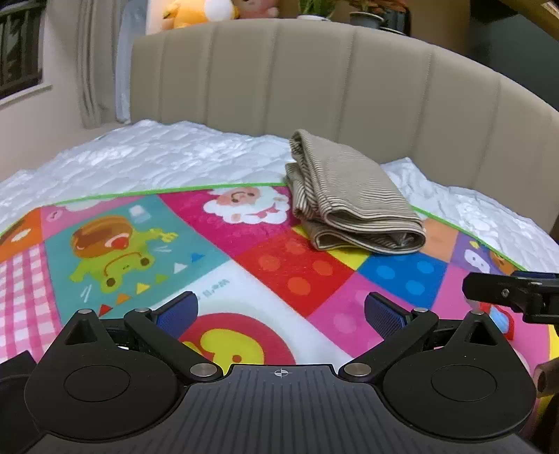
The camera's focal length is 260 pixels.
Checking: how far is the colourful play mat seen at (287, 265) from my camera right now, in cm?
Approximately 27.5 cm.
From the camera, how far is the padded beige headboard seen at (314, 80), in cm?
Approximately 53.8 cm.
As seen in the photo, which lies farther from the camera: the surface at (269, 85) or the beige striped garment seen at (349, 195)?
The surface at (269, 85).
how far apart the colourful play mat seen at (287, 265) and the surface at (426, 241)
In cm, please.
Approximately 18.5 cm.
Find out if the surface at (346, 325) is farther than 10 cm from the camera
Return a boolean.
True
